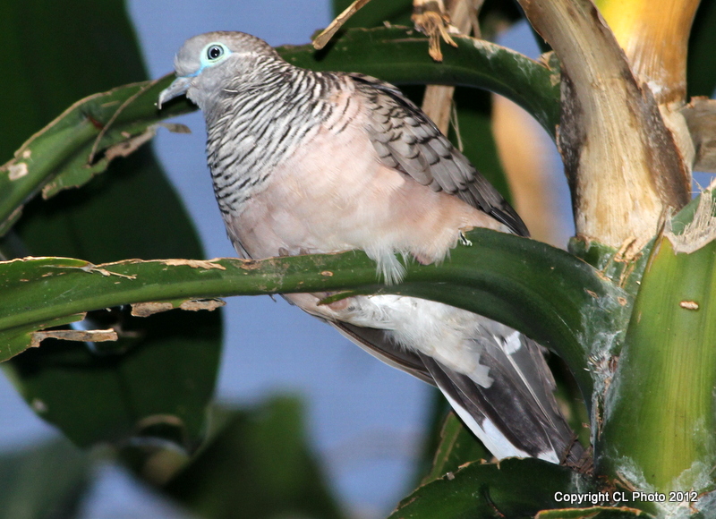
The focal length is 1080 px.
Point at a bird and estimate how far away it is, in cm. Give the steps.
Position in the image: (369, 207)
Endpoints: (204, 35), (573, 461)
Size in pixels = √((573 − 204)² + (461 − 35)²) = 564 px
Physical size ≈ 19.5 cm
Depth = focal length × physical size / size in pixels = 1080 × 19.5 / 564 = 37.3 cm
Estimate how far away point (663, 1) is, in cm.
30.9
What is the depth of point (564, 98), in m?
0.31
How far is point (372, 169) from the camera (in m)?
0.36
